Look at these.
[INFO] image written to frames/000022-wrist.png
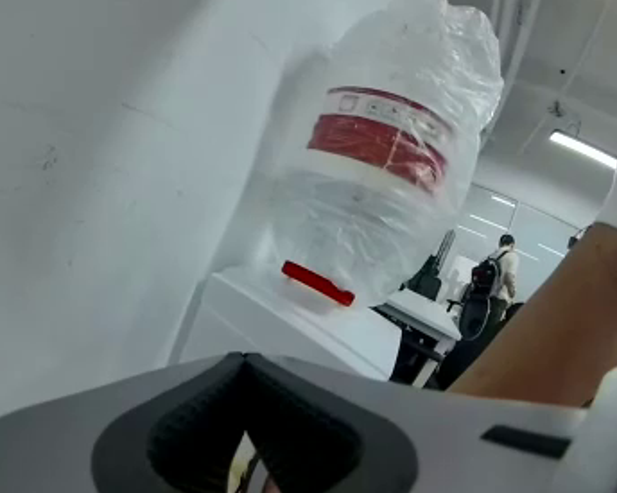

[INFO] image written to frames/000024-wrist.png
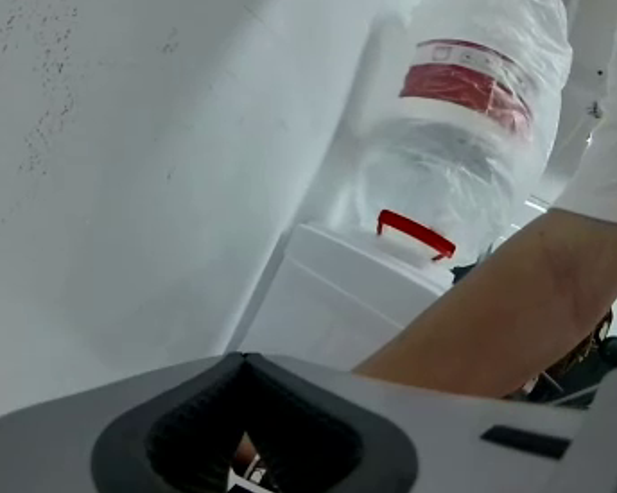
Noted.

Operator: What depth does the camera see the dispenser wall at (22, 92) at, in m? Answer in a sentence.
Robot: The distance from the camera to the dispenser wall at (22, 92) comes out to 0.079 metres.
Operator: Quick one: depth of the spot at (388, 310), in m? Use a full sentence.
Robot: By my estimate, the spot at (388, 310) is 0.300 metres from the camera.
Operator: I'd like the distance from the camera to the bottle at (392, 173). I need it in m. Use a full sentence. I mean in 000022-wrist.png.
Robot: The bottle at (392, 173) lies at roughly 0.310 metres from the camera.
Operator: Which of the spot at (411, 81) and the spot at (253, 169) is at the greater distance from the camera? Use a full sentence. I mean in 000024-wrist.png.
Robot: Between the spot at (411, 81) and the spot at (253, 169), the one lying at greater depth is the spot at (411, 81).
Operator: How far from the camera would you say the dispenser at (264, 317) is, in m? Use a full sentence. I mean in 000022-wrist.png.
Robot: Along the camera's viewing axis, the dispenser at (264, 317) is 0.328 metres out.
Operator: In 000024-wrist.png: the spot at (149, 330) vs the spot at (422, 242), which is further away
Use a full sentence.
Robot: Between the spot at (149, 330) and the spot at (422, 242), the greater distance from the camera belongs to the spot at (422, 242).
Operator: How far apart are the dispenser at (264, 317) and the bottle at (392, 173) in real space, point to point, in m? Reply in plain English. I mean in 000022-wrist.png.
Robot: Straight-line distance, the dispenser at (264, 317) to the bottle at (392, 173): 0.229 metres.
